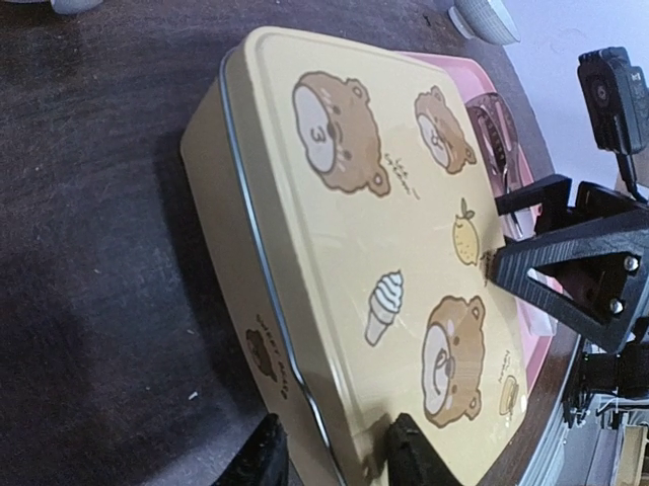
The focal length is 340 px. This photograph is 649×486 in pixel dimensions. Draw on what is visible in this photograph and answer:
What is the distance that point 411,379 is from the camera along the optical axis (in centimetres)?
9.9

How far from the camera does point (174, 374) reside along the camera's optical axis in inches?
4.27

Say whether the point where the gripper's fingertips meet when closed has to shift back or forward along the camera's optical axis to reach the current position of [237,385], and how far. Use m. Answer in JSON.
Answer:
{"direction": "forward", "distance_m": 0.029}

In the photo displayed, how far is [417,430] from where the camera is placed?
0.261 feet

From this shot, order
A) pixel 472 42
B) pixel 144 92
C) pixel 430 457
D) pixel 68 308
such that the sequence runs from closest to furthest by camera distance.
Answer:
1. pixel 430 457
2. pixel 68 308
3. pixel 144 92
4. pixel 472 42

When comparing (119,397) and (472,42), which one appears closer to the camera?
(119,397)

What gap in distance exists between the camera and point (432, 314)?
109 mm

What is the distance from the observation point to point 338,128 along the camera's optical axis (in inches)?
3.59

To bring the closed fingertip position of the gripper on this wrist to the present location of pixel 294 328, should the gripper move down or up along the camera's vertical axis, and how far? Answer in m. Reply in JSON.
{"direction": "up", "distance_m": 0.034}

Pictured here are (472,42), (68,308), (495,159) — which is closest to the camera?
(68,308)

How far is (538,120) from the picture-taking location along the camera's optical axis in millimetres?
534

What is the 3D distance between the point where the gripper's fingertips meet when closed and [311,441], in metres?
0.009

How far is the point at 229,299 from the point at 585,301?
0.582ft

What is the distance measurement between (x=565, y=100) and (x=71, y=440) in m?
0.736

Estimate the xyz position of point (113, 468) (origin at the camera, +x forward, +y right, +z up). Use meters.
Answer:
(0.086, -0.077, -0.075)

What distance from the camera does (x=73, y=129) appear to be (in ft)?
0.314

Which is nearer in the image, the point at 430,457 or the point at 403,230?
the point at 430,457

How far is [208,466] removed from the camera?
108mm

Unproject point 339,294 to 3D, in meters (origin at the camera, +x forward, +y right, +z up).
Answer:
(0.085, 0.001, -0.010)

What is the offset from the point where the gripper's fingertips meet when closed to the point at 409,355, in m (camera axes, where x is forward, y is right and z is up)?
(0.006, 0.022, 0.022)

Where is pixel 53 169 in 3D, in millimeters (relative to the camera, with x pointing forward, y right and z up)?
(90, -99, 30)

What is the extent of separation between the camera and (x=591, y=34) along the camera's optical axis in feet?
1.291

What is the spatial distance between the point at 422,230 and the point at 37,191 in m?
0.135

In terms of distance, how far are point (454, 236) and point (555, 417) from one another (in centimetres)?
39.8

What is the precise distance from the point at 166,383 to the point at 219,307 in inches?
1.39

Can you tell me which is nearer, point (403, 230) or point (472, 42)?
point (403, 230)

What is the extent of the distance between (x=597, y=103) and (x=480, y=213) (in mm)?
100
